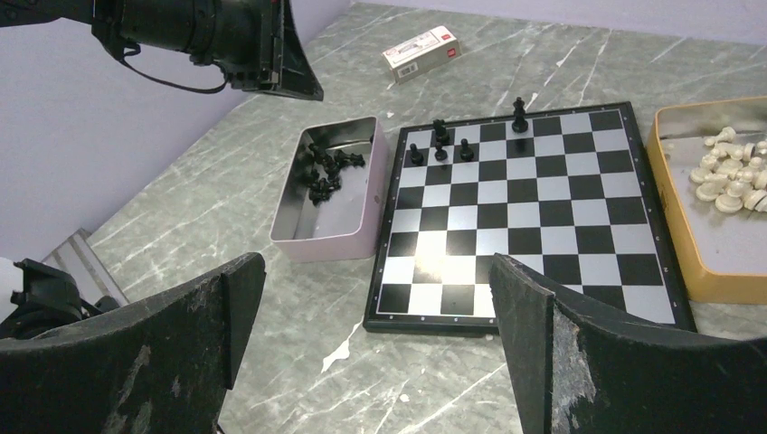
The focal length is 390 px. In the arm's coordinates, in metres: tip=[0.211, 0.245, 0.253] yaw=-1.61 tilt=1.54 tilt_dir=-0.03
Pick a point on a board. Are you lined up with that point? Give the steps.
Board: at (550, 202)
Going straight down, the gripper lands at: (465, 408)
Offset right in the image ≈ 0.112 m
Offset up in the image ≈ 0.186 m
Image right, in the arm's axes = (cos(yaw), sin(yaw)) = (cos(-1.61), sin(-1.61)) = (-0.039, -0.999)
Image up, in the arm's axes = (-sin(yaw), cos(yaw)) = (0.999, -0.039)
Move = offset right * image right + offset up * image up = 0.112 * (-0.039, -0.999) + 0.186 * (0.999, -0.039) = (0.181, -0.119) m
Goal = tip + move = (0.211, 0.245) + (0.181, -0.119) = (0.392, 0.126) m
Length of the move = sqrt(0.181^2 + (-0.119)^2) = 0.217 m
Lined up (within 0.02 m)? 0.217 >= 0.02, so no
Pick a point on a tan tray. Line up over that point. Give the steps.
Tan tray: at (717, 239)
Going straight down, the gripper lands at: (465, 408)
Offset right in the image ≈ 0.244 m
Offset up in the image ≈ 0.126 m
Image right, in the arm's axes = (cos(yaw), sin(yaw)) = (cos(-1.61), sin(-1.61)) = (-0.039, -0.999)
Image up, in the arm's axes = (-sin(yaw), cos(yaw)) = (0.999, -0.039)
Move = offset right * image right + offset up * image up = 0.244 * (-0.039, -0.999) + 0.126 * (0.999, -0.039) = (0.116, -0.249) m
Goal = tip + move = (0.211, 0.245) + (0.116, -0.249) = (0.327, -0.004) m
Length of the move = sqrt(0.116^2 + (-0.249)^2) = 0.275 m
Lined up before the move (within 0.02 m)? 0.275 >= 0.02, so no
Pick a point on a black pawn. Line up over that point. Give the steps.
Black pawn: at (416, 155)
Going straight down, the gripper lands at: (465, 408)
Offset right in the image ≈ -0.025 m
Offset up in the image ≈ 0.289 m
Image right, in the arm's axes = (cos(yaw), sin(yaw)) = (cos(-1.61), sin(-1.61)) = (-0.039, -0.999)
Image up, in the arm's axes = (-sin(yaw), cos(yaw)) = (0.999, -0.039)
Move = offset right * image right + offset up * image up = -0.025 * (-0.039, -0.999) + 0.289 * (0.999, -0.039) = (0.290, 0.014) m
Goal = tip + move = (0.211, 0.245) + (0.290, 0.014) = (0.501, 0.259) m
Length of the move = sqrt(0.290^2 + 0.014^2) = 0.290 m
Lined up before the move (within 0.02 m)? 0.290 >= 0.02, so no
